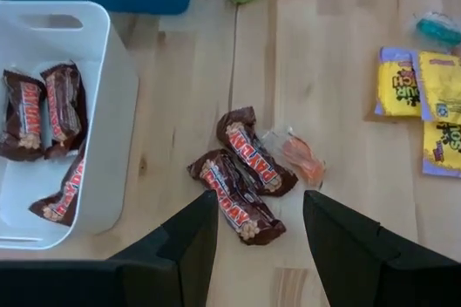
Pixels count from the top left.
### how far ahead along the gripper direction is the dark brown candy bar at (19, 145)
14.8 cm

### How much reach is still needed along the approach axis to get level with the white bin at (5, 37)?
18.6 cm

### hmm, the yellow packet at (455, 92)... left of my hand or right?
right

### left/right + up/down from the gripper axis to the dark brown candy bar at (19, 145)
left: 21.1 cm / down: 2.7 cm

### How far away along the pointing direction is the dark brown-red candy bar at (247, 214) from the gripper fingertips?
11.2 cm

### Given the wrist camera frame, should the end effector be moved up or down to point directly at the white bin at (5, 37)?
up

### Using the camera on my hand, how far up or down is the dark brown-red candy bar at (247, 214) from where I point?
down: 7.6 cm

